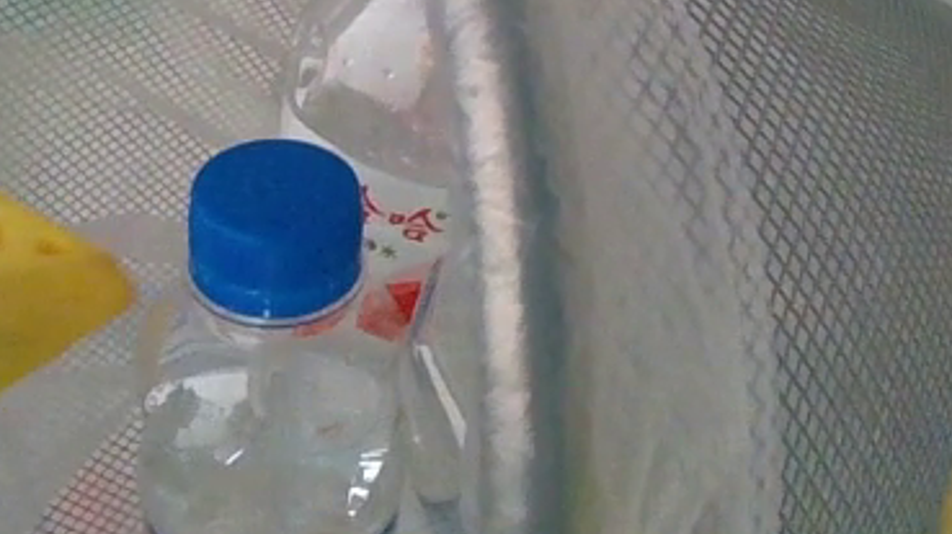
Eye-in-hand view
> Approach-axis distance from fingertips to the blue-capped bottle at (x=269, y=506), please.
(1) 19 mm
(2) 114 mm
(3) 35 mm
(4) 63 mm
4
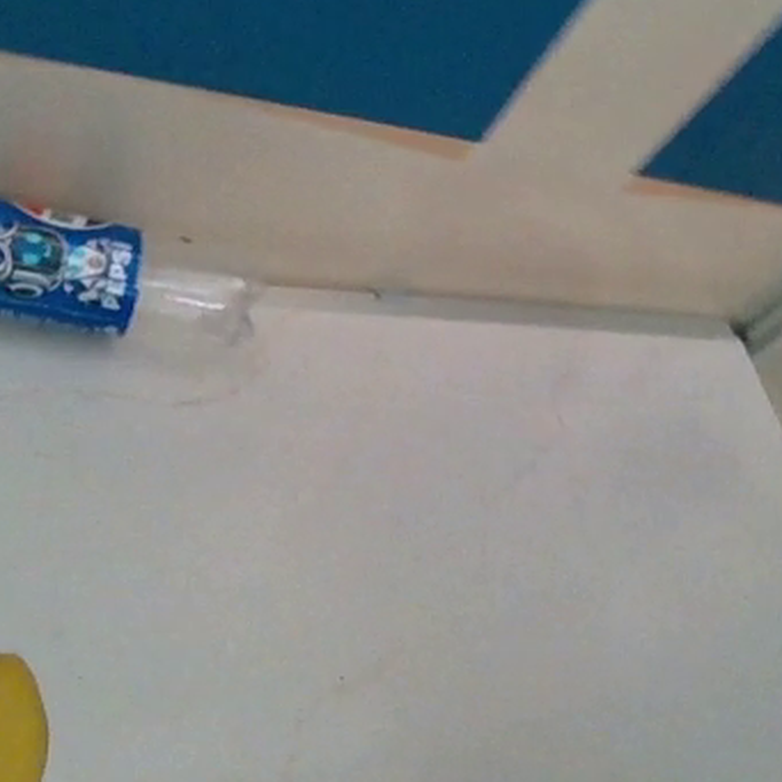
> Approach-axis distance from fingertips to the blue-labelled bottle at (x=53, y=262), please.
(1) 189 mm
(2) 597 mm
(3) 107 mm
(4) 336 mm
4
